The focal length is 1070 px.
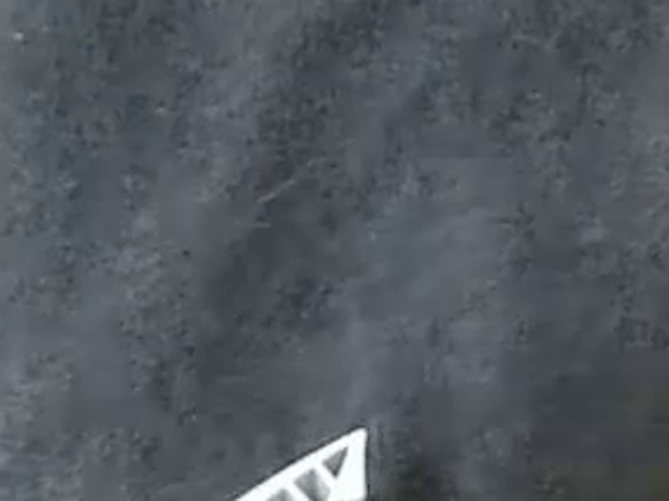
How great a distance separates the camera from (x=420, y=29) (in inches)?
5.21

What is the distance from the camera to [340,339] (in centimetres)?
13.4

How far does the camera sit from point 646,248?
0.13m

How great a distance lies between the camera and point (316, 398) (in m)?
0.13

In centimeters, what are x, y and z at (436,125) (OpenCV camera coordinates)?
(1.3, -1.5, 13.2)

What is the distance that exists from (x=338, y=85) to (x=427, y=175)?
0.02 metres

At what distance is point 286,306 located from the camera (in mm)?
135

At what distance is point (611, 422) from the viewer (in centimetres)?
12.8

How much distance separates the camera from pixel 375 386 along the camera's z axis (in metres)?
0.13

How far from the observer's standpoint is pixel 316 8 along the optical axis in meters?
0.13

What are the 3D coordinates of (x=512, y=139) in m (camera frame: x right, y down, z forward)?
(0.022, -0.014, 0.130)

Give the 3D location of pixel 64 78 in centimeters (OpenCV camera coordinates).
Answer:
(-3.4, -2.1, 14.0)

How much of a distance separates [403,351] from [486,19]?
4.2 centimetres

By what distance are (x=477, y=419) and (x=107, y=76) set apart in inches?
2.49

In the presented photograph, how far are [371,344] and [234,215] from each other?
2.4 cm

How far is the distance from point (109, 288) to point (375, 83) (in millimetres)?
42

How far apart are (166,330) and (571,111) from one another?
5.8 cm

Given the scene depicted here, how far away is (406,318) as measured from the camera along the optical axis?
0.13 metres
